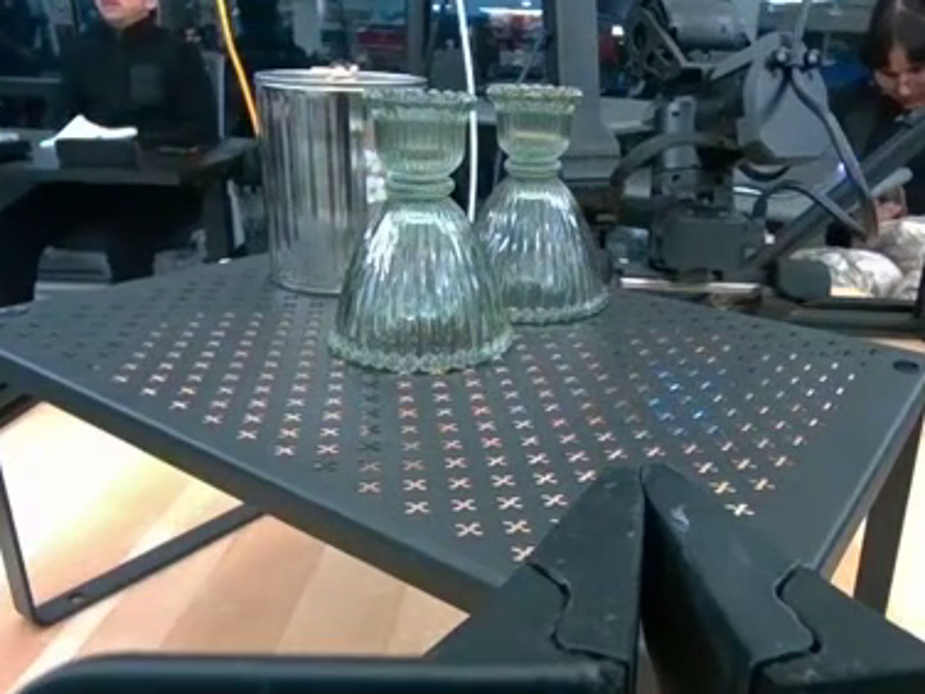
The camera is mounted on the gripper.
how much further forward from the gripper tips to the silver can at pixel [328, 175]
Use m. In the gripper's forward direction, the gap from the tips to the silver can at pixel [328, 175] measures 0.251 m.
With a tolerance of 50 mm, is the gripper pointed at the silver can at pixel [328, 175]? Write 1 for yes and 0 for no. 0
